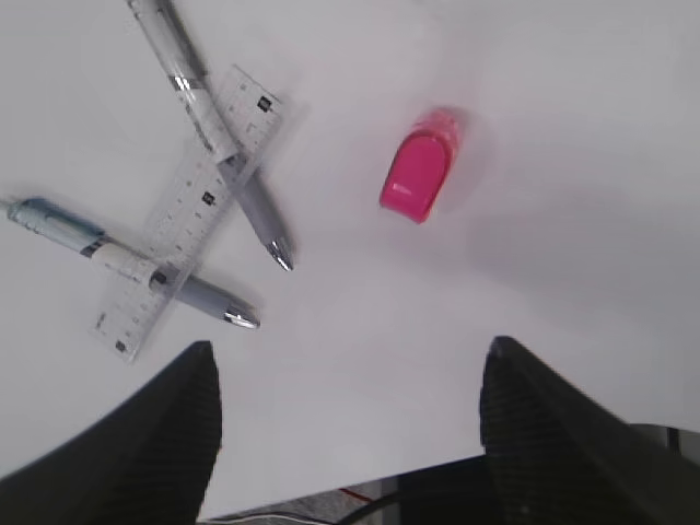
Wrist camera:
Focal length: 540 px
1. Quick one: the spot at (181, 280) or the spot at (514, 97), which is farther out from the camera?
The spot at (181, 280).
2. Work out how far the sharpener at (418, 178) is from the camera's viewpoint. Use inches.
Roughly 7.2 in.
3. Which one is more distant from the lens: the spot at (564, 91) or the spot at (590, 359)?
The spot at (590, 359).
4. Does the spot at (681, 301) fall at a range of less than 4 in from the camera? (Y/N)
N.
